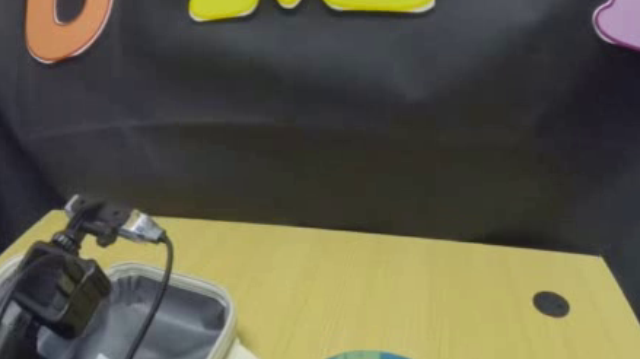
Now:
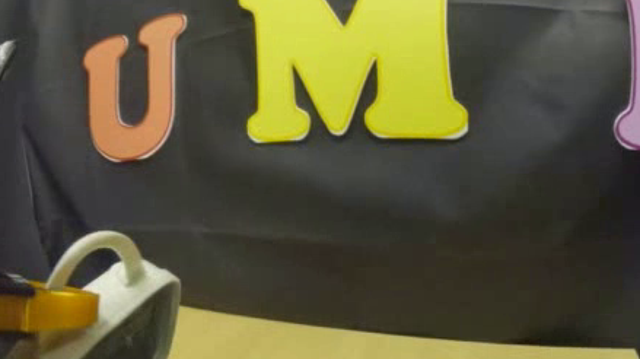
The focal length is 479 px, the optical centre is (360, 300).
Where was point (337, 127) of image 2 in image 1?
[288, 0]
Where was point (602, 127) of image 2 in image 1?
[580, 16]
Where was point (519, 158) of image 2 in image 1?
[489, 40]
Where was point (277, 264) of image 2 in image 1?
[216, 155]
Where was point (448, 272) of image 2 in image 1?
[405, 160]
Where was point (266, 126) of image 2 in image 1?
[209, 3]
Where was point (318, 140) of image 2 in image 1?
[266, 15]
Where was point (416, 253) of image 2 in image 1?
[370, 138]
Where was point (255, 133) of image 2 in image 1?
[197, 11]
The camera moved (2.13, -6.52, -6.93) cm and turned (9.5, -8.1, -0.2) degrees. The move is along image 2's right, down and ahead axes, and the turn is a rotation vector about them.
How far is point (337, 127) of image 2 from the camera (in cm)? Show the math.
In image 1: (288, 0)
Lens distortion: too large to triangulate
Estimated depth ≈ 66.6 cm
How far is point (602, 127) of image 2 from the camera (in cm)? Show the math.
In image 1: (580, 16)
Lens distortion: too large to triangulate
Estimated depth ≈ 56.2 cm
